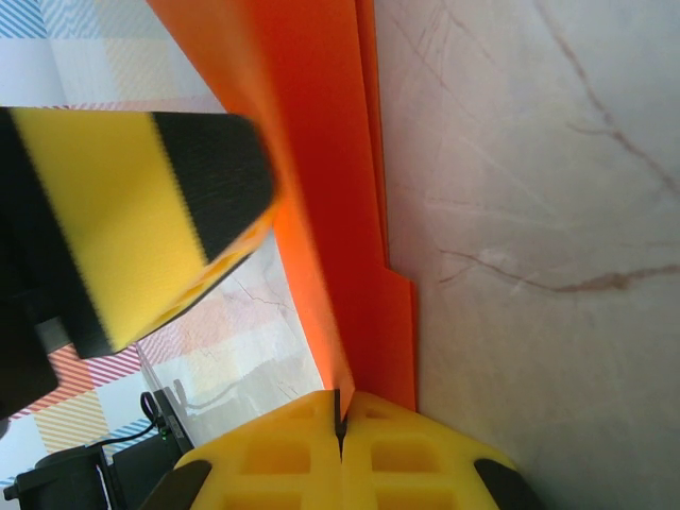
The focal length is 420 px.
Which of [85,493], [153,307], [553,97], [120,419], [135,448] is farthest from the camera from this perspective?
[120,419]

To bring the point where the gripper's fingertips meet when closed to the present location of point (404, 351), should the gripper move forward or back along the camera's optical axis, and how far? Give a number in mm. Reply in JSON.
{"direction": "back", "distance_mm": 18}

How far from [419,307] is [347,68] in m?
0.04

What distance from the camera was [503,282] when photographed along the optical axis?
5.6cm

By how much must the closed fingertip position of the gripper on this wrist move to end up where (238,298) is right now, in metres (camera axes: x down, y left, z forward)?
(-0.020, 0.037, 0.060)

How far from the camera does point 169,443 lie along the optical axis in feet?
1.40

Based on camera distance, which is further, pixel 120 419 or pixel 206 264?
pixel 120 419

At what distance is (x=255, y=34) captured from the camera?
0.07m

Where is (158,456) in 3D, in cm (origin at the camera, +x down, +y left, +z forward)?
(20.1, 17.7, 41.7)

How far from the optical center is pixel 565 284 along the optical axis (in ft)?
0.16

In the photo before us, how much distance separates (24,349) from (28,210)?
32mm

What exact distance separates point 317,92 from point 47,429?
778 millimetres

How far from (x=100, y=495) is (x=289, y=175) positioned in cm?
43.6

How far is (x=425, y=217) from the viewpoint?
6.4 centimetres

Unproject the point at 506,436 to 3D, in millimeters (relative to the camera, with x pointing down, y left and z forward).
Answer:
(27, -26, 62)

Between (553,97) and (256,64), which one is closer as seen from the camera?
(553,97)

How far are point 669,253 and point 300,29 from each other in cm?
5.6

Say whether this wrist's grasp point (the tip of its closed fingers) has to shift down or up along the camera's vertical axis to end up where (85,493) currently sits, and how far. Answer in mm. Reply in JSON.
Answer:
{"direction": "down", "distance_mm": 177}

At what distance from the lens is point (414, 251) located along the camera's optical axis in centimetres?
6.8

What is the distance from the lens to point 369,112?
6.7cm

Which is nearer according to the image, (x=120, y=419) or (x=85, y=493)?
(x=85, y=493)

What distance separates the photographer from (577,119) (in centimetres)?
4.3

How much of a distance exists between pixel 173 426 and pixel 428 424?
436 millimetres

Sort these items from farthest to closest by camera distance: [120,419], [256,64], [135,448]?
1. [120,419]
2. [135,448]
3. [256,64]

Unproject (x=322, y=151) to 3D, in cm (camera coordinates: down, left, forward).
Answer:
(-1.7, 0.2, 6.8)

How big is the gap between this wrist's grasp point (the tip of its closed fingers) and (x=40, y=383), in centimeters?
7.2

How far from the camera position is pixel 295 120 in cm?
6.7
